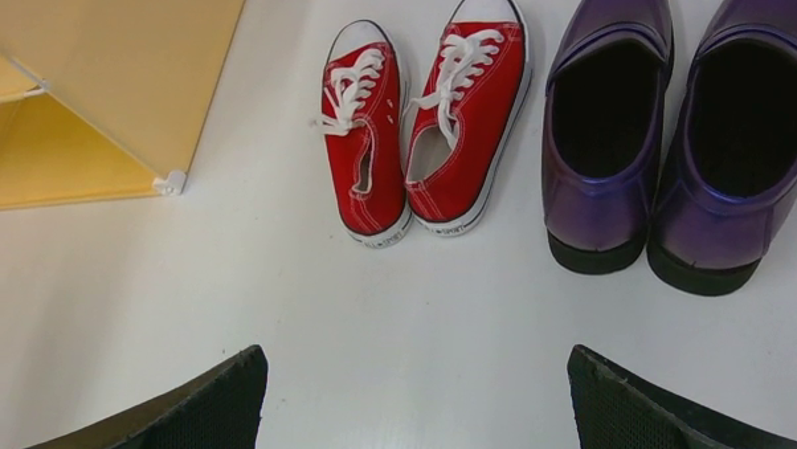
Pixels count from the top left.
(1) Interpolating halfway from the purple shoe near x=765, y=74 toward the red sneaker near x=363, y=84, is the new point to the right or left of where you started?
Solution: Left.
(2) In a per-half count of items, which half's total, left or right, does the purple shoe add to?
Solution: Right.
